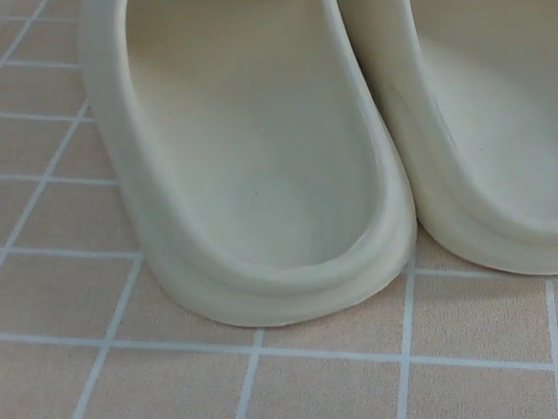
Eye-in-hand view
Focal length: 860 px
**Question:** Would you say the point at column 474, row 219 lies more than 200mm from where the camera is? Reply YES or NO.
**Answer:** YES

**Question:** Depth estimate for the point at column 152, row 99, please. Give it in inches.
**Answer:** Its depth is about 14.2in.

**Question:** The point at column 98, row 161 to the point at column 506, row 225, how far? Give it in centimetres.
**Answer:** Around 17.5cm.

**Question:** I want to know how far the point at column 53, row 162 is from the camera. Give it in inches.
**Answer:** Looks like 14.6in.

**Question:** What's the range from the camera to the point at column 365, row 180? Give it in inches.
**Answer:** Around 12.1in.

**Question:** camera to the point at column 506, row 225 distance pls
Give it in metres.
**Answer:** Roughly 0.288m.

